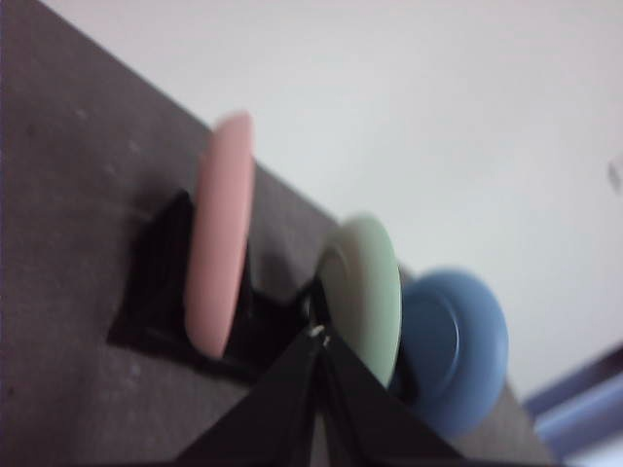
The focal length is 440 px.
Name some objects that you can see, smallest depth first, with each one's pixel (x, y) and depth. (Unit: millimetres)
pink plate: [223, 198], 269 mm
green plate: [357, 270], 380 mm
blue plate: [455, 341], 462 mm

